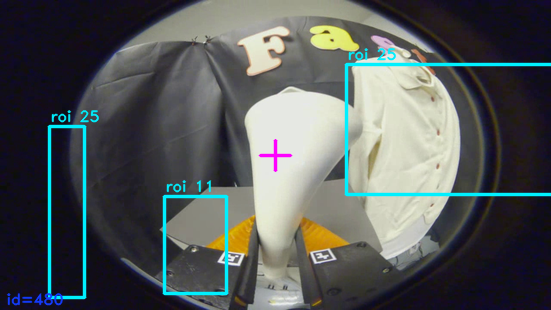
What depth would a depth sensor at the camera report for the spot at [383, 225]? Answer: 24.6 cm
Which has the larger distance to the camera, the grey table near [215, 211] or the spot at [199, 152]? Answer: The spot at [199, 152]
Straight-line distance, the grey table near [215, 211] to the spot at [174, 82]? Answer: 65.0 cm
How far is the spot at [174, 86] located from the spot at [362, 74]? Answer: 70.5 cm
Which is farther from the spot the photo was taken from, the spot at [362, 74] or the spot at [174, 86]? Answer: The spot at [174, 86]
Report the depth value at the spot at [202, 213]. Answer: 32.8 cm
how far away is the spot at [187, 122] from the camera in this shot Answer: 48.8 cm
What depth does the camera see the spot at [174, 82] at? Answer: 41.1 cm
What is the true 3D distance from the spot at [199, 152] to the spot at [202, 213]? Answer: 31.3 cm
